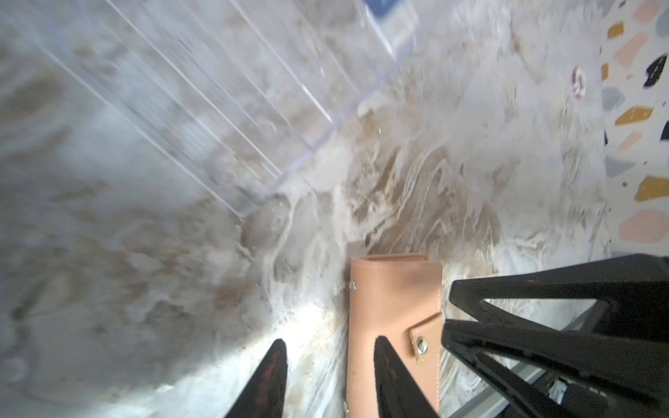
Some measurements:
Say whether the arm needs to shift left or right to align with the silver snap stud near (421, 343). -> That's right.
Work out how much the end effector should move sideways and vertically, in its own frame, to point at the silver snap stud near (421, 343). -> Move the gripper 2.5 in right and 2.1 in down.
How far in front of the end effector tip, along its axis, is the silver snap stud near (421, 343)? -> 1.8 in ahead.
